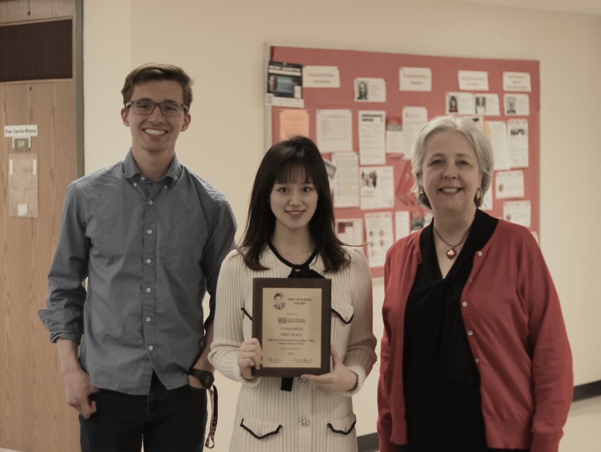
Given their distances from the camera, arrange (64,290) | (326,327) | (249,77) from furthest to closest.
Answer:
(249,77) > (64,290) > (326,327)

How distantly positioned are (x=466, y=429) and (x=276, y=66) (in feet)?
8.13

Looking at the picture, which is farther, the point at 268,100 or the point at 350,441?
the point at 268,100

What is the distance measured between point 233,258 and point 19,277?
2.46 metres

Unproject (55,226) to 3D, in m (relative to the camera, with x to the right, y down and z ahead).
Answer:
(-1.28, 0.00, 4.01)

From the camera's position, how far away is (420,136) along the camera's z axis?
2.27 metres

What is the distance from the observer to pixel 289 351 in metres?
2.01

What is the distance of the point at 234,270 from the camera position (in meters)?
2.10

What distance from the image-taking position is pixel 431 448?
214cm

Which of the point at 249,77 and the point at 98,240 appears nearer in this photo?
the point at 98,240

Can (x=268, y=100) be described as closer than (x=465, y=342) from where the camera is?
No

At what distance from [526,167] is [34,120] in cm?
314

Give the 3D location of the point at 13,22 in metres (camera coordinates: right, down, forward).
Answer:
(-1.53, -1.09, 4.10)

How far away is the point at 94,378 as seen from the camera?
2307 mm

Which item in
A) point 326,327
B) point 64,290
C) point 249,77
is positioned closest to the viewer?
point 326,327

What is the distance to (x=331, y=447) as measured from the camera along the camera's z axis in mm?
2035

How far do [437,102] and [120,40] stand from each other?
6.63 feet

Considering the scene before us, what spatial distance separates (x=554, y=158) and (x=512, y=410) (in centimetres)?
363

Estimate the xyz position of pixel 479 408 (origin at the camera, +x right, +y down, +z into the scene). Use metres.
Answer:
(0.48, 0.49, 2.08)

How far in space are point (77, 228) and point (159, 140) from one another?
376 mm

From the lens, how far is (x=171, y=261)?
2346mm

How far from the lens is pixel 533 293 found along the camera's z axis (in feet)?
6.84

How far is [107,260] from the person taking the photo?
2334mm
